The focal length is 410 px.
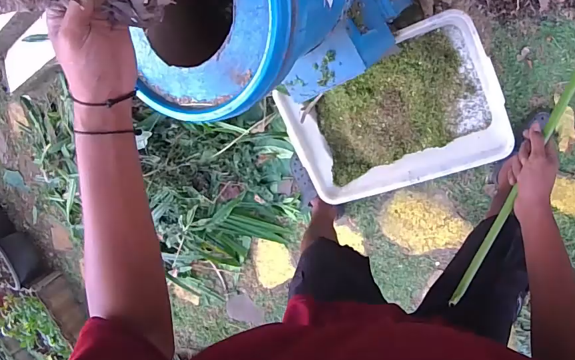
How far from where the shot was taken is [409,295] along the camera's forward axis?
1.560 m

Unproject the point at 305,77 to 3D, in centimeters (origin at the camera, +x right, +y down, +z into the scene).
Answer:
(3.5, -19.9, 78.0)

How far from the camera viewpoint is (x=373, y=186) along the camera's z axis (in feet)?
4.253

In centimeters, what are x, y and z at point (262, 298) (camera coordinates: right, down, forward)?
(-11.8, 54.8, 183.7)

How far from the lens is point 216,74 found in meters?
0.516

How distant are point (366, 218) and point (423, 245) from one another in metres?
0.236

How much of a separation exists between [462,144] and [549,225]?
72.7cm

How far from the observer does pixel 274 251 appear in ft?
5.559

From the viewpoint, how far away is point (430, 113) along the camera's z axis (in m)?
1.178

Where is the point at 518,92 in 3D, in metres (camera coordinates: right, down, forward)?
(0.687, -0.240, 1.056)

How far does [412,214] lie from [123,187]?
1.185 meters

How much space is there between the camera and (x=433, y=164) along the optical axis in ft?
3.865

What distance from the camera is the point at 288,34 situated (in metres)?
0.450

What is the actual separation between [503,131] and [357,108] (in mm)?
433

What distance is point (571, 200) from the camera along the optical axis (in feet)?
3.692

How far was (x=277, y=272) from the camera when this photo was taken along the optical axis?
1.750 m
